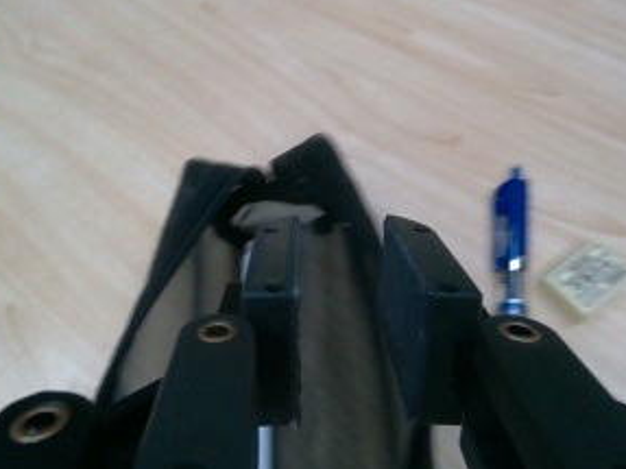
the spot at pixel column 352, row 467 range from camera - 19 centimetres.
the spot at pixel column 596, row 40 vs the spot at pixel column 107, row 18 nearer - The spot at pixel column 596, row 40.
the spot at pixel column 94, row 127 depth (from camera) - 29 centimetres.
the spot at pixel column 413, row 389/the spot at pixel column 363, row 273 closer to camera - The spot at pixel column 413, row 389.
